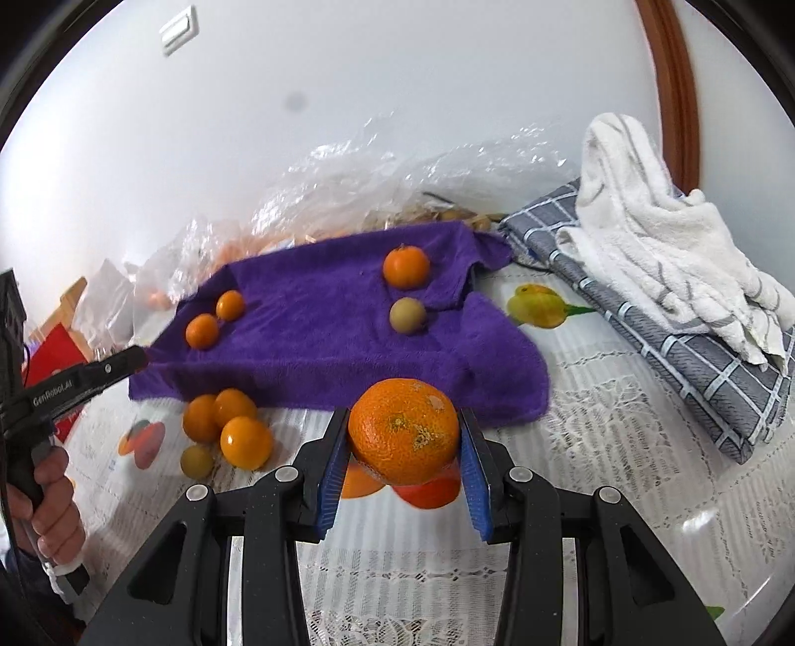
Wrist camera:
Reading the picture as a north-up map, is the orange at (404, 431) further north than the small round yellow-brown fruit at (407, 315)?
No
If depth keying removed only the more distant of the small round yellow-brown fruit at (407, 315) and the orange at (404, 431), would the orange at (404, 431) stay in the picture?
Yes
